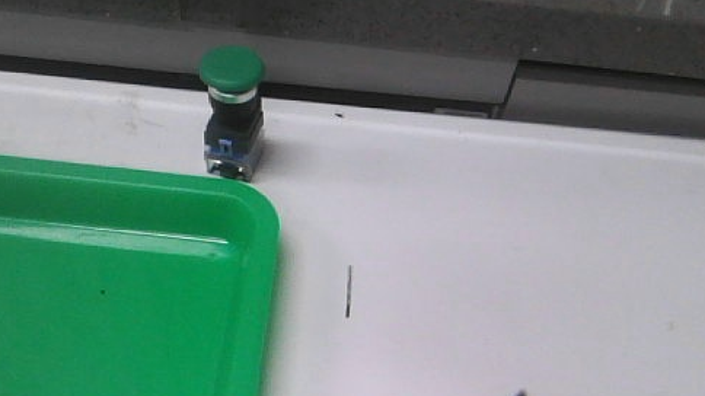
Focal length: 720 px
Query: Would you mind estimating how wide the green button is? (in cm)
Result: 3.7
